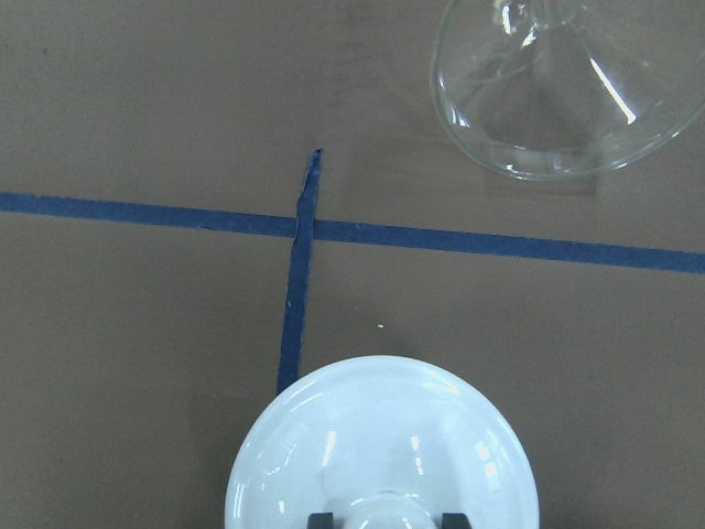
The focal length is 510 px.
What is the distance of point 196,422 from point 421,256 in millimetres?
127

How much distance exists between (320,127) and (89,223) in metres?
0.120

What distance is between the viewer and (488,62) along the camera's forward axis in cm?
25.4

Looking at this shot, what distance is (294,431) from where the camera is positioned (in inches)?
7.39

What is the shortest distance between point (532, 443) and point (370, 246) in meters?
0.114

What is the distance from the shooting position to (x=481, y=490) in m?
0.185

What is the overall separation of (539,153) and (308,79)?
0.387 feet

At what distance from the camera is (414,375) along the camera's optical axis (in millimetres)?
189

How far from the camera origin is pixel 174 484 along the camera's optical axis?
0.746 feet

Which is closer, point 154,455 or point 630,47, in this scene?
point 154,455

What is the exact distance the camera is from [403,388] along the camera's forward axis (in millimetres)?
189

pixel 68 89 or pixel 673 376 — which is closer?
pixel 673 376

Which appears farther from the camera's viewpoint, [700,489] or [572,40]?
[572,40]

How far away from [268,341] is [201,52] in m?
0.149

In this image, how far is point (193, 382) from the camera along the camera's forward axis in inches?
9.19

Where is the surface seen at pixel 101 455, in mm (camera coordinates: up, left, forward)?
(-85, 113, 230)

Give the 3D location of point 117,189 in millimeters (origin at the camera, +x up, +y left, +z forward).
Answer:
(38, 114, 248)

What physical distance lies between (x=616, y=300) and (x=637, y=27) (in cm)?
13.8

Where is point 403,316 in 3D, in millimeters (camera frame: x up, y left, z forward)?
(-23, -23, 236)

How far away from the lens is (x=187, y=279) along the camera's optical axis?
0.241m

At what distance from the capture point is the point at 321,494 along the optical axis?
18.6cm
